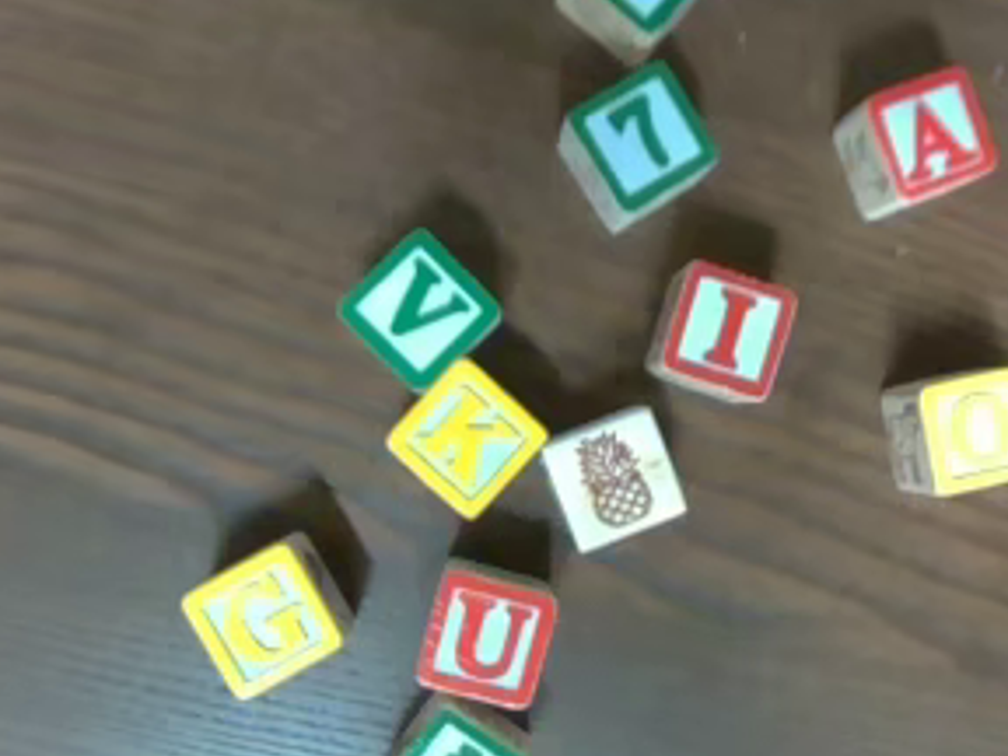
Prompt: To put the yellow cube near 960,428 dead centre, is aiming the camera a bit more to the right the correct fix?
Response: yes

Prompt: Measuring horizontal pixel position from the image's left edge, is the yellow cube near 960,428 nearer to that edge than the yellow-faced cube near 463,435?
Response: no

